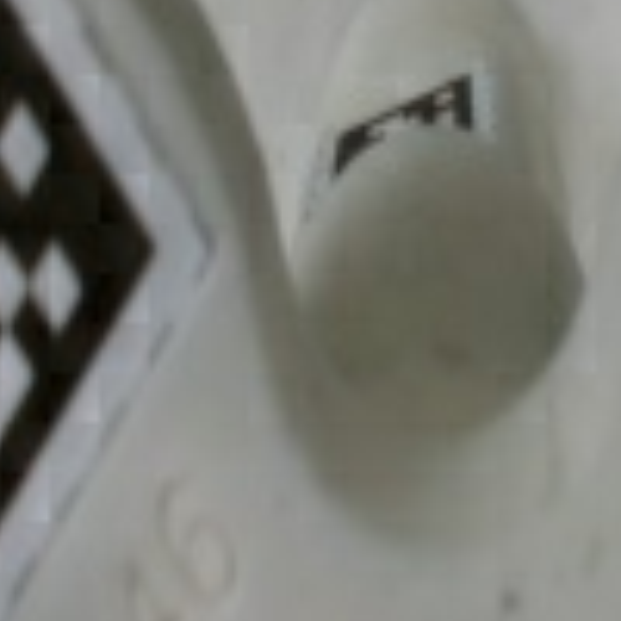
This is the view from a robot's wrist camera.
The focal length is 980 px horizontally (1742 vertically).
Of point column 381, row 201 and point column 412, row 27, the camera is farther from point column 412, row 27.
Of point column 226, row 437 and point column 288, row 90, the camera is farther from point column 288, row 90.
Of point column 257, row 456 and point column 381, row 251, the camera is farther from point column 381, row 251.
